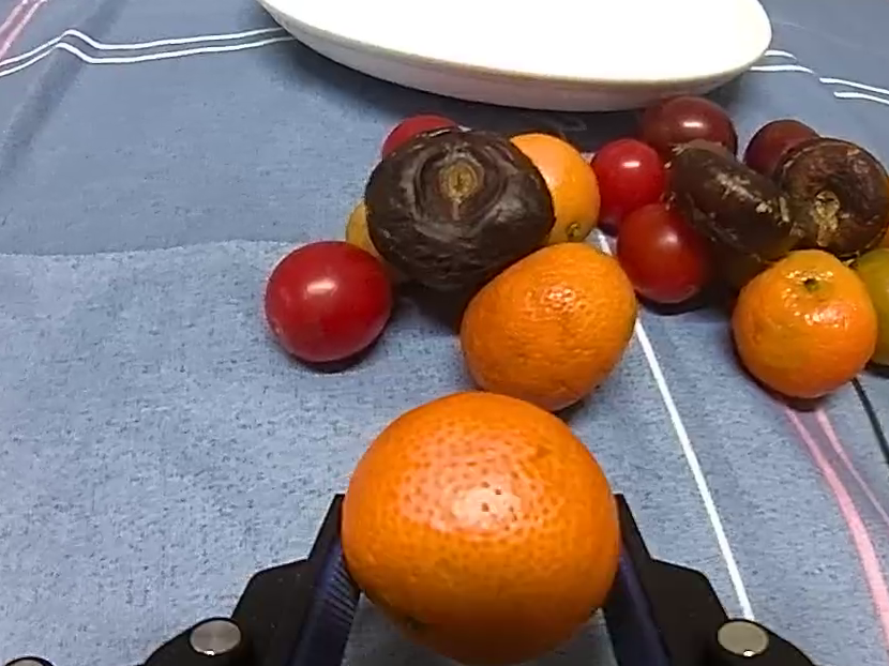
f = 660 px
Is the orange fruit at pixel 477,514 more than 2.7 cm wide, edge to edge? yes
What's the range from the camera to the orange fruit at pixel 477,514? Its depth is about 8.8 cm.
